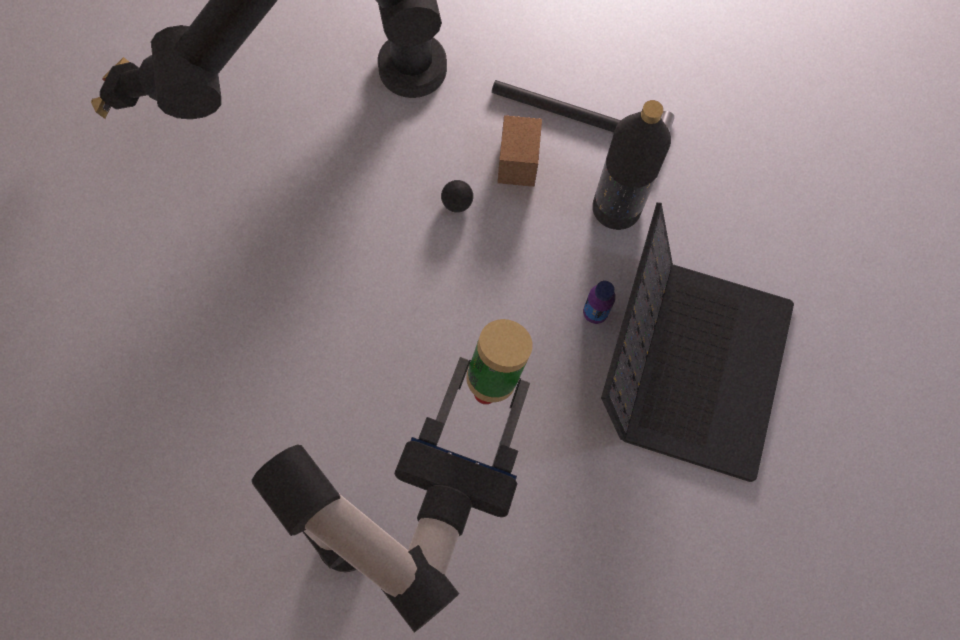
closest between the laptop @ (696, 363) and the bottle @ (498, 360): the bottle
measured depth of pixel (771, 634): 1.3 m
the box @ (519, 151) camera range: 1.5 m
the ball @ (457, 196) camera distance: 1.5 m
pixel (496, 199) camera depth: 1.6 m
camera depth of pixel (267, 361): 1.4 m
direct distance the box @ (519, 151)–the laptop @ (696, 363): 0.5 m
